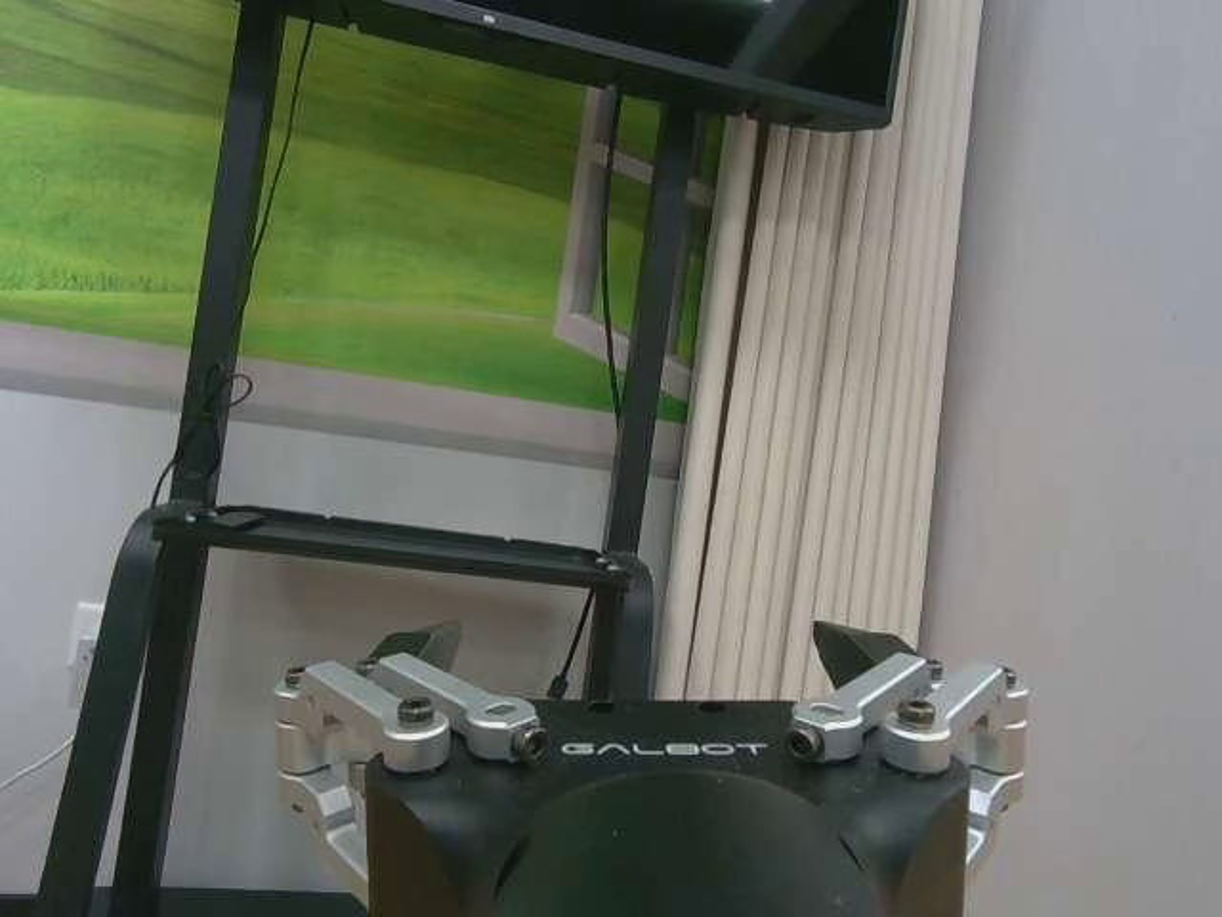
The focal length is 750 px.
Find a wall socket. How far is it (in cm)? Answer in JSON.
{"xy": [79, 640], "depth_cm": 94.2}
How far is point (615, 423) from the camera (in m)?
1.11
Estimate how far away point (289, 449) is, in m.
1.00
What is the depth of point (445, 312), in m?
1.04
